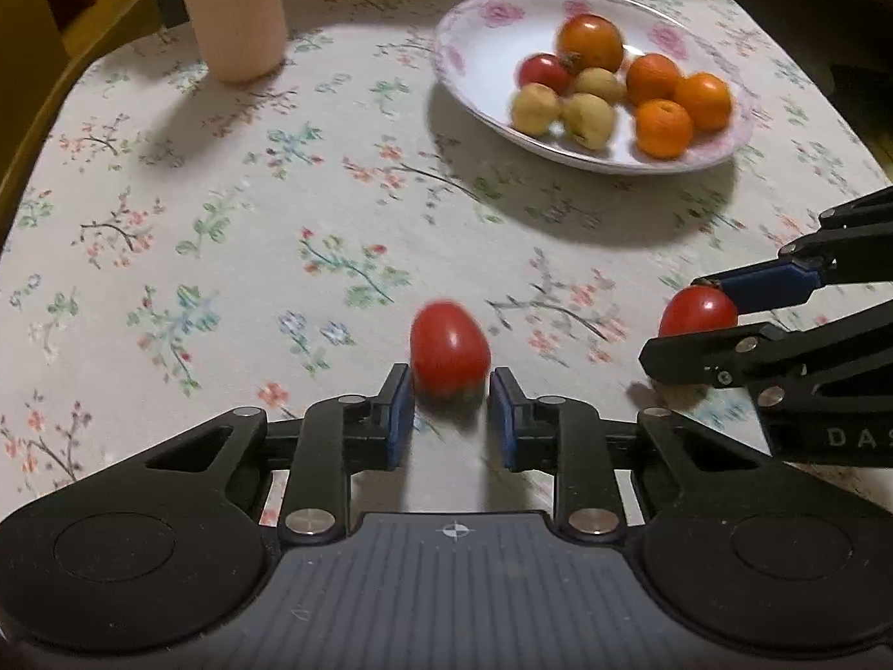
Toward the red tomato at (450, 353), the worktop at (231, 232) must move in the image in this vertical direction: down.
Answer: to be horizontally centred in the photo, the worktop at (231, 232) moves right.
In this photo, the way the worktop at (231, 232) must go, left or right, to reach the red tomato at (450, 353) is right.
